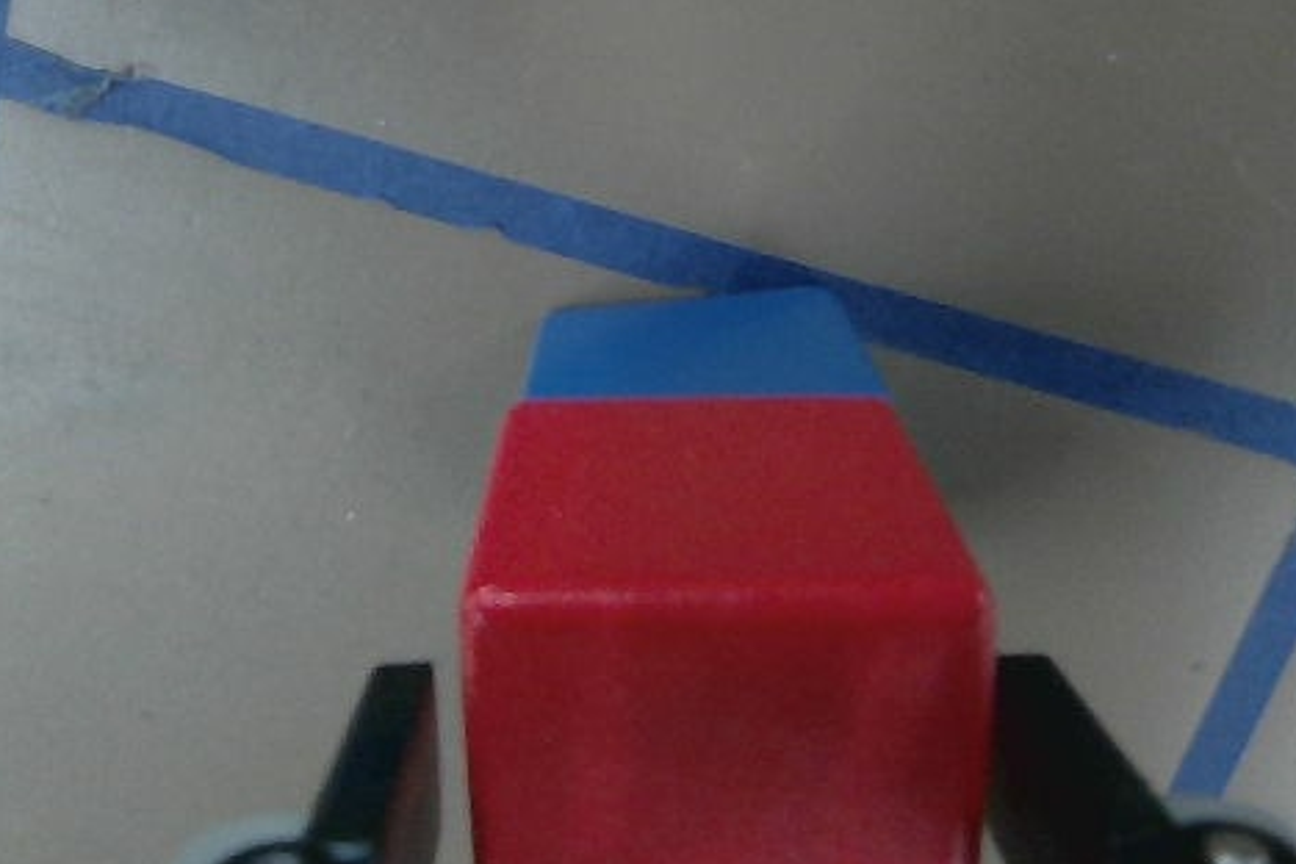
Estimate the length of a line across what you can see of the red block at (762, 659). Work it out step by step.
True size: about 4.8 cm
Opposite edges: (466, 659), (990, 659)
Size in the image = 990 - 466 = 524 px
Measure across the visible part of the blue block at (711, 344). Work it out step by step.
True size: about 4.8 cm
Opposite edges: (538, 346), (859, 343)
Size in the image = sqrt((859 - 538)^2 + (346 - 343)^2) = 321 px
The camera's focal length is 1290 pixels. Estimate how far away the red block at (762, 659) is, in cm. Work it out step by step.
Distance = focal length * true size / size in the image = 1290 * 4.8 / 524 = 11.8 cm
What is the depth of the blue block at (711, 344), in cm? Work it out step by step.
Distance = focal length * true size / size in the image = 1290 * 4.8 / 321 = 19.3 cm
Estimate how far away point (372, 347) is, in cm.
21.4
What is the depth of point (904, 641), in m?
0.12
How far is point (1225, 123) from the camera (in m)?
0.20
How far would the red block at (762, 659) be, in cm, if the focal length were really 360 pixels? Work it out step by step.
Distance = focal length * true size / size in the image = 360 * 4.8 / 524 = 3.3 cm
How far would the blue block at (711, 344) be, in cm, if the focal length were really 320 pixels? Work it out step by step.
Distance = focal length * true size / size in the image = 320 * 4.8 / 321 = 4.8 cm
